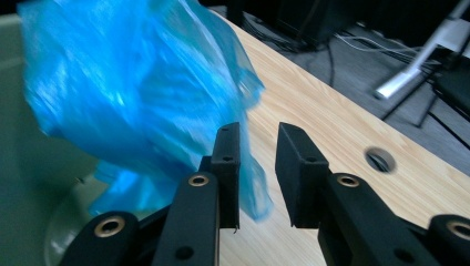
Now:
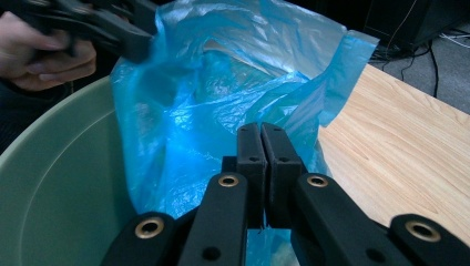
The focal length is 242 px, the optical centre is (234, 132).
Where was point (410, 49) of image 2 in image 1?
[313, 44]
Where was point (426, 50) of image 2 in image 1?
[325, 46]
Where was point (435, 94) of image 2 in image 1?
[331, 84]
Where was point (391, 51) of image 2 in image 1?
[300, 45]
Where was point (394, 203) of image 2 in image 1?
hidden
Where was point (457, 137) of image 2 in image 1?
[339, 116]
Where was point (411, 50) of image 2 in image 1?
[314, 45]
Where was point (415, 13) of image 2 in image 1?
[316, 13]
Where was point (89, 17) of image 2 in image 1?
out of view
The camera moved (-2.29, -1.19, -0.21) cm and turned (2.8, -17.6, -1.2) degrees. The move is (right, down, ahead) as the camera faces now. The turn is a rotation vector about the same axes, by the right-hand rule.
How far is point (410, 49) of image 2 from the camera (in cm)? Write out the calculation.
Same point in image 1: (313, 44)
Lens distortion: small
Corrected for the turn = (313, 44) rotated by (-2.8, 17.6, 1.2) degrees = (407, 46)
Parallax in x = 407 - 410 = -3 px, too small to triangulate
Depth: about 141.7 cm
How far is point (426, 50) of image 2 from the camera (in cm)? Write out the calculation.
Same point in image 1: (325, 46)
Lens distortion: small
Corrected for the turn = (325, 46) rotated by (-2.8, 17.6, 1.2) degrees = (424, 47)
Parallax in y = 47 - 50 = -3 px, too small to triangulate
Depth: about 149.8 cm
